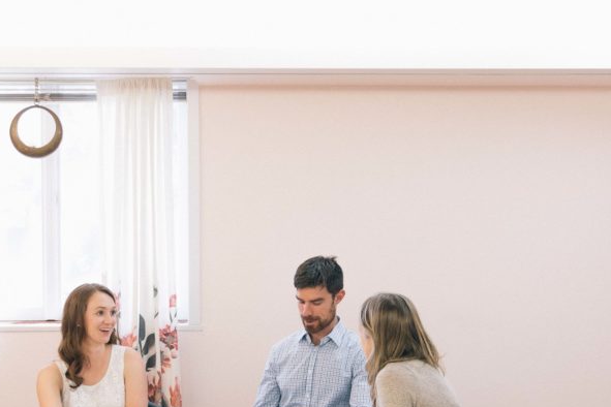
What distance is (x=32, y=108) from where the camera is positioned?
14.7ft

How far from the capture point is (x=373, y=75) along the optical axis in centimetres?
446

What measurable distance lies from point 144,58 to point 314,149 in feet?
3.37

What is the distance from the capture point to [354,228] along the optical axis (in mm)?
4673

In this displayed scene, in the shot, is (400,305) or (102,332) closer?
(400,305)

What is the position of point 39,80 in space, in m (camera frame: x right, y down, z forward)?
(-1.43, -0.66, 4.60)

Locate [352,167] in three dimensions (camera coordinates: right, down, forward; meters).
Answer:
(0.25, -0.19, 4.70)

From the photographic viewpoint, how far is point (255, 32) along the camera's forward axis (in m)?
4.62

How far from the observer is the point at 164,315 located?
453 cm

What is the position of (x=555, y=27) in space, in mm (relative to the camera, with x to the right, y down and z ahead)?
(1323, -928, 4590)

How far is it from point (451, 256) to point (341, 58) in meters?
1.23

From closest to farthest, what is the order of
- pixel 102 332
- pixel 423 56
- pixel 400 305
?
pixel 400 305 → pixel 102 332 → pixel 423 56

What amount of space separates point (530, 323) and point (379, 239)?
956 millimetres

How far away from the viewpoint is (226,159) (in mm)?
4686

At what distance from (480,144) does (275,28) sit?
128 centimetres

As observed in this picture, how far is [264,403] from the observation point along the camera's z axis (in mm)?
3735

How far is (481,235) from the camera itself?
4689 millimetres

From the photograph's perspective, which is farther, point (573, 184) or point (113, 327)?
point (573, 184)

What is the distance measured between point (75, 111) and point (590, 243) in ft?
9.69

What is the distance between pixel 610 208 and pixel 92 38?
2.96 meters

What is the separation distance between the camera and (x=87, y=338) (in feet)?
11.6

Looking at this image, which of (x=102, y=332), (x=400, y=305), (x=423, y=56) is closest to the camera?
(x=400, y=305)

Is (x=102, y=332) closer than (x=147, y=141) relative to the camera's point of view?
Yes
